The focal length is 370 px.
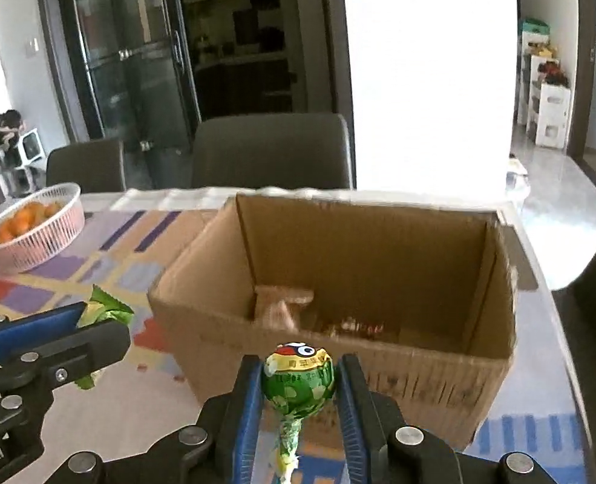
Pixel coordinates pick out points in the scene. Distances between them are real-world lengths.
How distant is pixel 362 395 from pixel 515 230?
0.522 m

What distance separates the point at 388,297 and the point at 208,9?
3.734m

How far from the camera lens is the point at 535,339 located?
33.0 centimetres

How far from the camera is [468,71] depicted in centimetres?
108.7

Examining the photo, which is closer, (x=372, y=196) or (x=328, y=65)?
(x=372, y=196)

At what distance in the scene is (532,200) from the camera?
2010 mm

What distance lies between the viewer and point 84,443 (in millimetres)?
280

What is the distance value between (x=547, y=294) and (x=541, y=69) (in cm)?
343.8

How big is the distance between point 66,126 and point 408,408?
2.134 m

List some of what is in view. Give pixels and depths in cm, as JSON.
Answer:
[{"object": "basket", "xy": [33, 225], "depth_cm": 58.2}, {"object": "green lollipop", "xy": [297, 376], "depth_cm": 10.3}, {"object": "box floor", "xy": [430, 338], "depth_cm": 33.7}, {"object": "cardboard box", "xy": [415, 374], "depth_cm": 17.7}]

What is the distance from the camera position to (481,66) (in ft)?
3.475

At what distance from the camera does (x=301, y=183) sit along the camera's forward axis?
2.527 feet

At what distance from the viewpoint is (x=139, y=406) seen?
12.51 inches

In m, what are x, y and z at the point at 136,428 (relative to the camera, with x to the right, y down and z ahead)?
(-0.154, 0.174, 0.297)

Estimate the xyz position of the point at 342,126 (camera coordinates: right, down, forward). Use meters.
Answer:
(0.091, -0.235, 0.732)

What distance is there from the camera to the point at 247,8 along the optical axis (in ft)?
9.861

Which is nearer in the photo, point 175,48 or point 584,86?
point 175,48

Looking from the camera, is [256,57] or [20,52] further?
[256,57]
